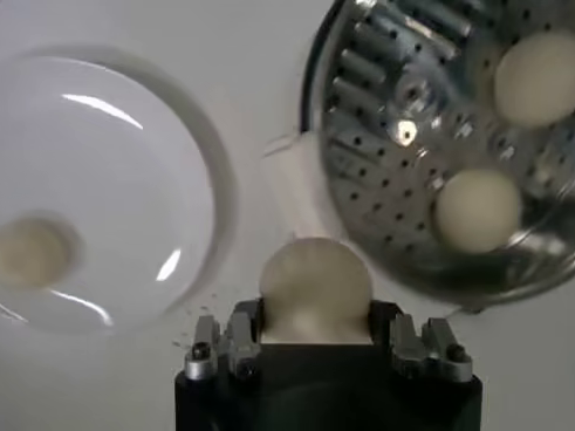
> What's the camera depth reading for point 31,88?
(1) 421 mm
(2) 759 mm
(1)
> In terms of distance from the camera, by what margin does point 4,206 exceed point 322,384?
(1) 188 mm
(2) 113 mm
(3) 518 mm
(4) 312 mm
(4)
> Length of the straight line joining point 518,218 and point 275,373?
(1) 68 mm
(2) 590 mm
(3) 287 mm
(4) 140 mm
(3)
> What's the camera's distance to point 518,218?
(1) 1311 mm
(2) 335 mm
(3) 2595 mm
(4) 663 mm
(2)
